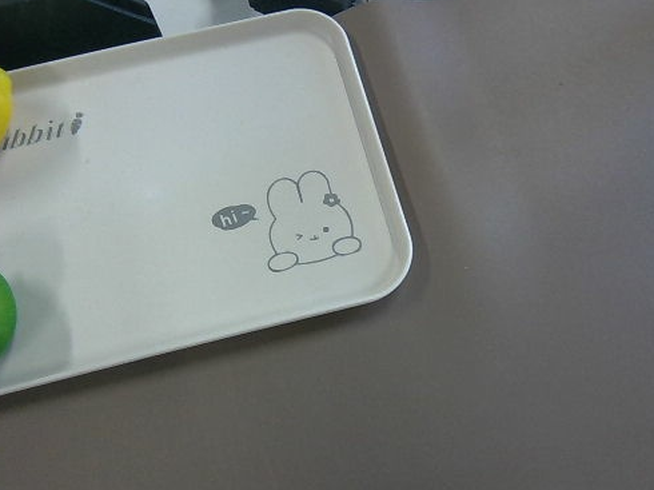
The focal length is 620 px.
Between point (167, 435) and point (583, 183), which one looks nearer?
point (167, 435)

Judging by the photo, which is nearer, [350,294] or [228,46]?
[350,294]

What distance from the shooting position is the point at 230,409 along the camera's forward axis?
0.360 metres

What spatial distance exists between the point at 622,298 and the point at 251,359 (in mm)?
228

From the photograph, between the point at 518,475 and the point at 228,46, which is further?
the point at 228,46

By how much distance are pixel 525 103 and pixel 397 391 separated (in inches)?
8.53

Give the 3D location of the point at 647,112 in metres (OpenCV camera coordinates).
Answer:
(0.219, -0.090, 0.418)

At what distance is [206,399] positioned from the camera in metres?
0.363

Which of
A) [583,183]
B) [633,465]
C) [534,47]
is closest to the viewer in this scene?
[633,465]

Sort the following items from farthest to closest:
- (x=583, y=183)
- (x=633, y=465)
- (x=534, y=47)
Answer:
(x=534, y=47)
(x=583, y=183)
(x=633, y=465)

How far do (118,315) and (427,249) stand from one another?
19.5 cm

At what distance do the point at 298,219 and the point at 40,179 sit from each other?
0.571ft

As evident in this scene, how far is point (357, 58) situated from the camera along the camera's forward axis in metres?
0.444

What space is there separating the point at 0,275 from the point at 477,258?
11.29 inches

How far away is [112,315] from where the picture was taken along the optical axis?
1.253ft

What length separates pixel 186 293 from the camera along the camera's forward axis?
1.264 feet

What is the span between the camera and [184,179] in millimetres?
414

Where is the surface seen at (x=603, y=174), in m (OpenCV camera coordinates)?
(0.182, -0.046, 0.403)

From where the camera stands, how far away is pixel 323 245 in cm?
39.4

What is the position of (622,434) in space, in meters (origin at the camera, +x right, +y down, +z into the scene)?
(0.167, 0.107, 0.344)

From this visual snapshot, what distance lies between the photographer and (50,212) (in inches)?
16.12

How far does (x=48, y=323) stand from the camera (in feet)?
1.253

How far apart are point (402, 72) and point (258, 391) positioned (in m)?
0.239
